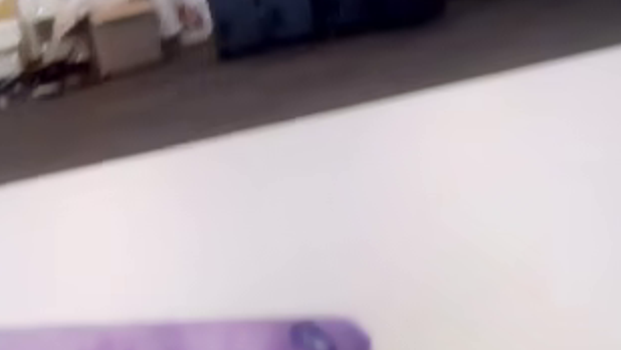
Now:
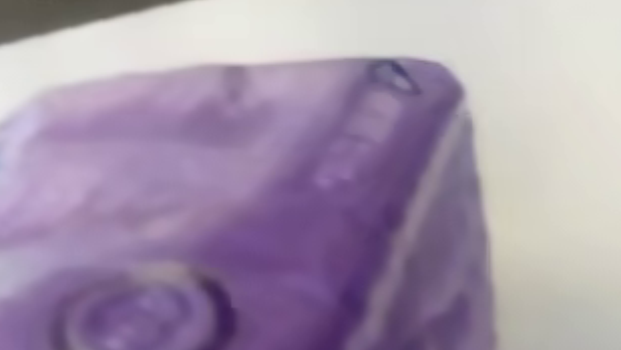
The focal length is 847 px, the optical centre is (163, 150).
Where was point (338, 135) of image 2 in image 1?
out of view
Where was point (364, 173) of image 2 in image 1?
out of view
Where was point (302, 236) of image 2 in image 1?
out of view
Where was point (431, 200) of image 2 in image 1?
out of view
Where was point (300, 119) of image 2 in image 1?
out of view
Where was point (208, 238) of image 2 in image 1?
out of view
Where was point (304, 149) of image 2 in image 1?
out of view
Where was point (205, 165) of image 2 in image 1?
out of view
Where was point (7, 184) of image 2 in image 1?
out of view
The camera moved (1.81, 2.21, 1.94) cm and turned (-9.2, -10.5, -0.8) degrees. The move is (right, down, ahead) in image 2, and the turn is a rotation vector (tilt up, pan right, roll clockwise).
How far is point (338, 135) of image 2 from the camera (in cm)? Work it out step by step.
In image 1: out of view, so can't triangulate
Estimated depth ≈ 11.1 cm
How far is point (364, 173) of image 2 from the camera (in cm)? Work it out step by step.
In image 1: out of view, so can't triangulate
Estimated depth ≈ 10.2 cm
